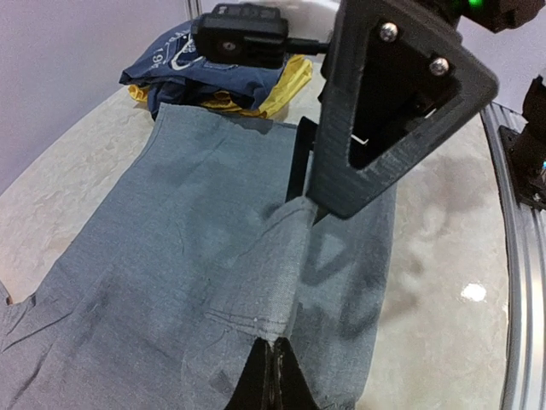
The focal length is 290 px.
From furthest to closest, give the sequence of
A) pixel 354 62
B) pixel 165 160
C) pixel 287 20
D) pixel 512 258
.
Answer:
pixel 165 160
pixel 512 258
pixel 287 20
pixel 354 62

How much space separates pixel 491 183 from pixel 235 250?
364mm

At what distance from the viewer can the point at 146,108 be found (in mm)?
460

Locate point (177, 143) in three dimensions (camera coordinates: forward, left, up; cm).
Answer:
(38.3, 12.9, 7.8)

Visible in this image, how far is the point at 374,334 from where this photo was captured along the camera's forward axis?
0.209 meters

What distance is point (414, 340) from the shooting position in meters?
0.213

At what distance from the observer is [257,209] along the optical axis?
30.3 centimetres

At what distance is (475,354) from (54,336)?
39.8cm

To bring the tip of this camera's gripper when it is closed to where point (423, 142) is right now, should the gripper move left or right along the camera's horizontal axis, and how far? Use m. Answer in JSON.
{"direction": "right", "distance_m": 0.049}

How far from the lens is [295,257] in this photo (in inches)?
4.01

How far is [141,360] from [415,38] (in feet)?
0.896

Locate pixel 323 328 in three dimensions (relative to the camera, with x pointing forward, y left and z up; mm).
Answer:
(217, -43, -104)

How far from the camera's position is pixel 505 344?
194mm

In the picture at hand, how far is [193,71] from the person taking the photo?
0.347m

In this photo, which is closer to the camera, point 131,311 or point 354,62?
point 354,62

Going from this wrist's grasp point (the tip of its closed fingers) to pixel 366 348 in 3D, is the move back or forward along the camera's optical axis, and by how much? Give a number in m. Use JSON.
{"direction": "forward", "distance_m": 0.108}

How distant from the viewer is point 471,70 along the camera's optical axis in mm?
77

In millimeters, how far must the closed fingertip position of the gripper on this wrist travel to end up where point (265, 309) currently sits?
16

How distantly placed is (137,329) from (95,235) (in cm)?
13.1

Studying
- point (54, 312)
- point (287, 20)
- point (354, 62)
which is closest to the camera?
point (354, 62)

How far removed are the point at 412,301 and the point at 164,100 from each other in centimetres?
41.1

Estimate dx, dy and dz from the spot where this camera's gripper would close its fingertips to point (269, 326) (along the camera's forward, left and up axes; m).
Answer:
(-0.004, 0.001, 0.011)

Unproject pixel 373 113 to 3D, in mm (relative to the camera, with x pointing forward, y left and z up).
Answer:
(121, -46, 39)

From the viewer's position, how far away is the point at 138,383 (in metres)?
0.188

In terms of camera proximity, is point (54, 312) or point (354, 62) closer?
point (354, 62)

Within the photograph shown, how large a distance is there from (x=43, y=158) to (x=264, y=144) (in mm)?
382

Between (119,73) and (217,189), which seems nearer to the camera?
(217,189)
